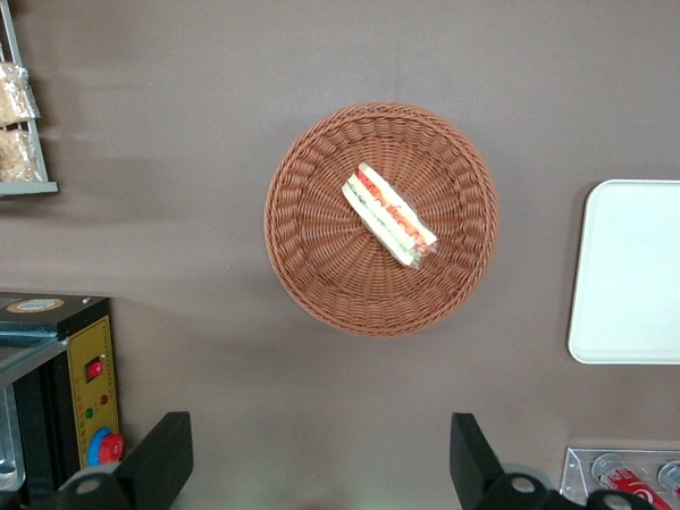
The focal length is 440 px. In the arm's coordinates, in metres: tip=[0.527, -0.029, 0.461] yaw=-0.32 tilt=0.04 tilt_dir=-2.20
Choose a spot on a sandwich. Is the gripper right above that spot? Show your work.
Sandwich: at (388, 216)
Going straight down, the gripper lands at: (350, 249)
Error right in the image ≈ 0.047 m
Error up in the image ≈ 0.050 m
Image right, in the arm's axes = (cos(yaw), sin(yaw)) = (cos(-0.32), sin(-0.32)) = (0.949, -0.315)
Image up, in the arm's axes = (-sin(yaw), cos(yaw)) = (0.315, 0.949)
Move = error right × image right + error up × image up = 0.047 × (0.949, -0.315) + 0.050 × (0.315, 0.949) = (0.060, 0.033) m
Goal = tip + move = (0.527, -0.029) + (0.060, 0.033) = (0.587, 0.004) m
Length of the move = √(0.060² + 0.033²) = 0.068 m
Lined up (within 0.02 m)? 0.068 ≥ 0.02, so no
